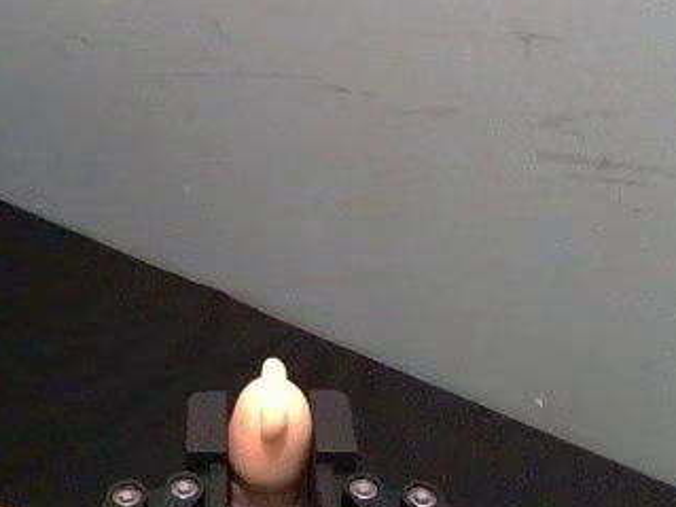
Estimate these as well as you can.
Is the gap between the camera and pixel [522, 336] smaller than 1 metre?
Yes
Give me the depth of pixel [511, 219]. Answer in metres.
0.472
